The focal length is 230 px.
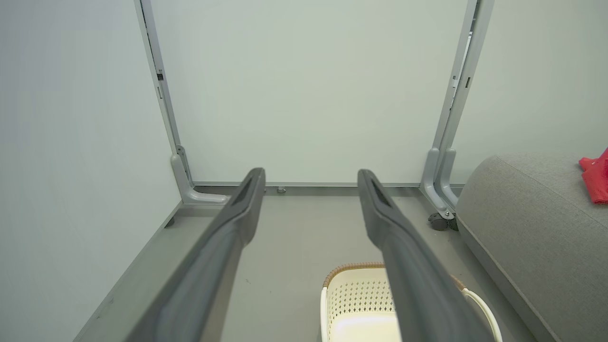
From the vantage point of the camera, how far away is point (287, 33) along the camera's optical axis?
0.700 metres

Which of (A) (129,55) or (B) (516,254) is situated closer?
(B) (516,254)

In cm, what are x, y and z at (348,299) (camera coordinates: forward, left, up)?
(53.5, -10.5, -31.7)

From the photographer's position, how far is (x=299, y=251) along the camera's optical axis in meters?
0.734

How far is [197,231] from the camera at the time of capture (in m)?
0.807

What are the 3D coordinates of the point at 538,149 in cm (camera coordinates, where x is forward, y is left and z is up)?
(87.7, -92.8, 5.7)

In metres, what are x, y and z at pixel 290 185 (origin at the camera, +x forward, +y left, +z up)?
(0.953, 0.053, -0.090)

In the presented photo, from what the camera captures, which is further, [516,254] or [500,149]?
[500,149]

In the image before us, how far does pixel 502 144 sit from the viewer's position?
869 mm

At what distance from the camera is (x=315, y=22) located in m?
0.688

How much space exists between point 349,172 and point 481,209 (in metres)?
0.438

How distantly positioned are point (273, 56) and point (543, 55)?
0.888 meters

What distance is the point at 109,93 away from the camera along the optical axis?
497 millimetres

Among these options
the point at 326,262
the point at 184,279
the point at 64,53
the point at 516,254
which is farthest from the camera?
the point at 326,262

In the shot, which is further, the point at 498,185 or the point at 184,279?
the point at 498,185

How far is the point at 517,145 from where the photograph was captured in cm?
85.9

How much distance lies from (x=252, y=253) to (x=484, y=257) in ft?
2.140

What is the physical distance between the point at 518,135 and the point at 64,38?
52.62 inches

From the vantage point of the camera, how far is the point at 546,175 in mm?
489

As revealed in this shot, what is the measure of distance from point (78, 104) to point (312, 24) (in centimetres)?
61.3

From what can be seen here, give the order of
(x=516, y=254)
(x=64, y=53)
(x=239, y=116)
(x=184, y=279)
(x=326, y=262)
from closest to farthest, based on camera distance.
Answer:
1. (x=184, y=279)
2. (x=64, y=53)
3. (x=516, y=254)
4. (x=326, y=262)
5. (x=239, y=116)

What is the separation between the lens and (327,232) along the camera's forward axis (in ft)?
2.657

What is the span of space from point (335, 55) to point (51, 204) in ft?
2.516
